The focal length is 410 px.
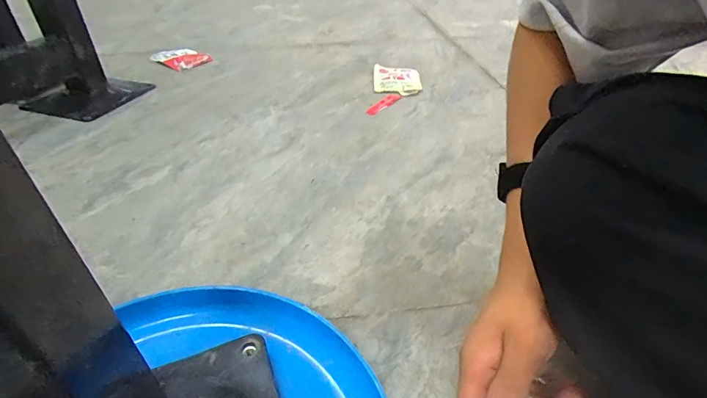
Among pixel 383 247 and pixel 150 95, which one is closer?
pixel 383 247

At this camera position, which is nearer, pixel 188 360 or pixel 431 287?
pixel 188 360

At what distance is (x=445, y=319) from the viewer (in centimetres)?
36.1

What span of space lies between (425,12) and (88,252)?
1111 mm

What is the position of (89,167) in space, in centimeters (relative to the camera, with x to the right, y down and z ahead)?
(-36.1, -4.4, 56.6)

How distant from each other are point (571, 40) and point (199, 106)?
0.602m

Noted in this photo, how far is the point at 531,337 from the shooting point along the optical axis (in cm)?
25.6

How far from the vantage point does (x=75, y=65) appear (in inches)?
27.16

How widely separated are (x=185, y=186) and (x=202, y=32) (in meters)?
0.721

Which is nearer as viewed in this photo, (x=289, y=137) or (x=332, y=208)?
(x=332, y=208)

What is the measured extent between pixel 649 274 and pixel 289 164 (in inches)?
16.89

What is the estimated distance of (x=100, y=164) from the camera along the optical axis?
571 millimetres

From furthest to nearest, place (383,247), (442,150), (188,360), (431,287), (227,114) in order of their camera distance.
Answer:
(227,114) > (442,150) > (383,247) > (431,287) > (188,360)

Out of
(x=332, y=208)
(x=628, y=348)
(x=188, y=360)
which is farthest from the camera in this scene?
(x=332, y=208)

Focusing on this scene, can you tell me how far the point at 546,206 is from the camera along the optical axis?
0.252 m

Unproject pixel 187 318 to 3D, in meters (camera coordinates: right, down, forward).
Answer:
(-0.139, 0.100, 0.346)

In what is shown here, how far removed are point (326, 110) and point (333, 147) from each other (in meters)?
0.123

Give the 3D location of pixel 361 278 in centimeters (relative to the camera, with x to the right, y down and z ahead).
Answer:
(0.8, 7.7, 40.1)

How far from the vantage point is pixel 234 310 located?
1.143ft

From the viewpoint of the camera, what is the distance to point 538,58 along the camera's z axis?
322 millimetres

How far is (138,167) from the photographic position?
565mm

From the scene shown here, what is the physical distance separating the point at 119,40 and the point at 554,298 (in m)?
1.154

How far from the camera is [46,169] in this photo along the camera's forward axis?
0.548 meters
